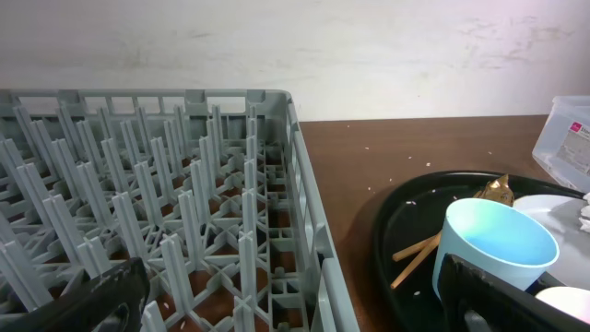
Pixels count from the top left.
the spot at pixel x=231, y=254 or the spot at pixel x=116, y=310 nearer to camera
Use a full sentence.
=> From the camera's viewpoint, the closer of the spot at pixel x=231, y=254 and the spot at pixel x=116, y=310 is the spot at pixel x=116, y=310.
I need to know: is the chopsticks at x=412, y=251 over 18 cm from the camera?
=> yes
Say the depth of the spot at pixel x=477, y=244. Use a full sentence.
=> Looking through the camera, the spot at pixel x=477, y=244 is about 27.5 cm away.
